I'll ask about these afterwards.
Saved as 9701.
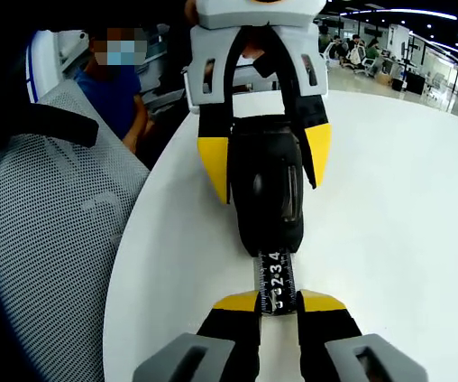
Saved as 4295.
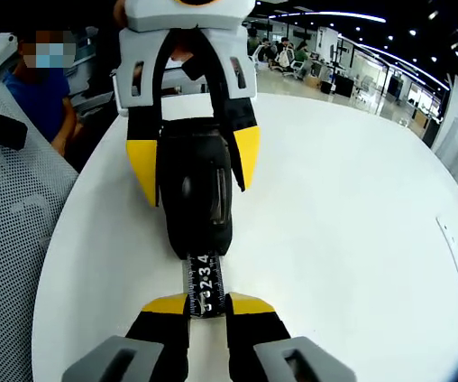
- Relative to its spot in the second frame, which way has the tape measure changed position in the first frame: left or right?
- right
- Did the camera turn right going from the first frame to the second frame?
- yes
